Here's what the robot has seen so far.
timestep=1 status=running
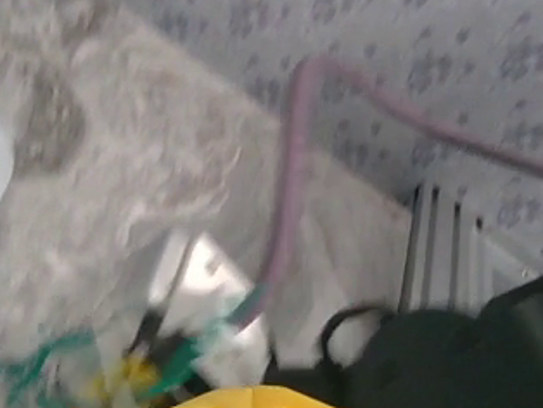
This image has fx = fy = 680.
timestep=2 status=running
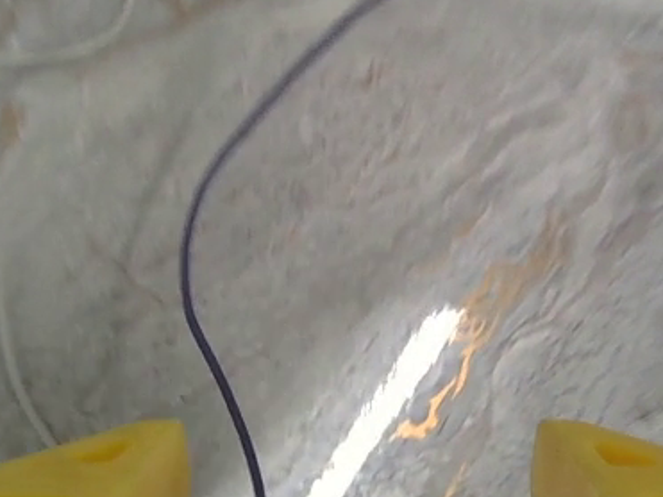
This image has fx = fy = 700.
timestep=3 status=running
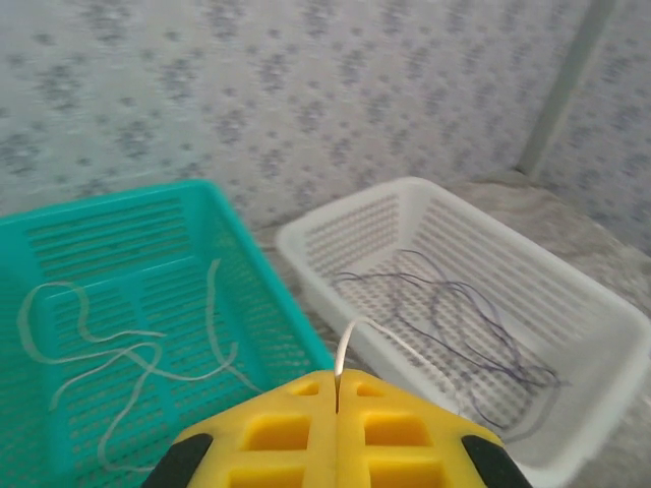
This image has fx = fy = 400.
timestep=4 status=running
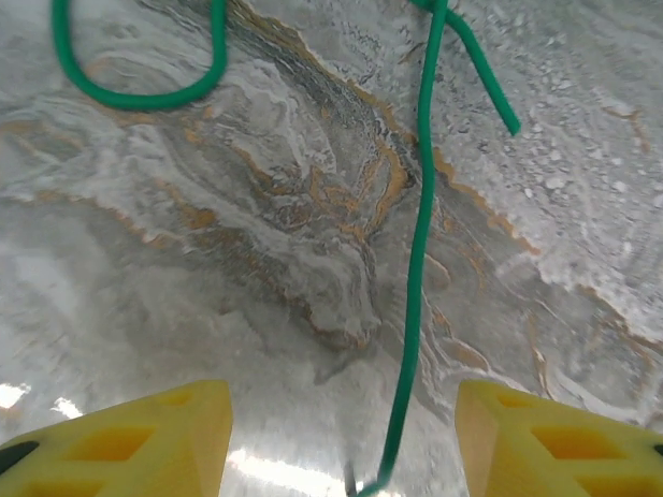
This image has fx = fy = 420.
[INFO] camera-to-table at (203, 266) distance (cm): 10
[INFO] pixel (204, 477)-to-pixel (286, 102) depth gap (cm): 2
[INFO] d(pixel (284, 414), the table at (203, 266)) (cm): 4
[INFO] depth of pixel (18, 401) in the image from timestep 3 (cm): 34
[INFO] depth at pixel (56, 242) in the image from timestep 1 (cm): 42
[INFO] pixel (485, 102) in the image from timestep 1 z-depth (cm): 66
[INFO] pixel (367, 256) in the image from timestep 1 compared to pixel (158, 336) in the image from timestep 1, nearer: pixel (158, 336) in the image from timestep 1
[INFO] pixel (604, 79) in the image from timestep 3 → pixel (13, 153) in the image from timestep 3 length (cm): 92
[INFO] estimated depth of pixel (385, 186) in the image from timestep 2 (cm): 18
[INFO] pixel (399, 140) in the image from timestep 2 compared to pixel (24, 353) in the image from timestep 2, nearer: pixel (24, 353) in the image from timestep 2
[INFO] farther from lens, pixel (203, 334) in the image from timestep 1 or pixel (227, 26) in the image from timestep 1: pixel (227, 26) in the image from timestep 1
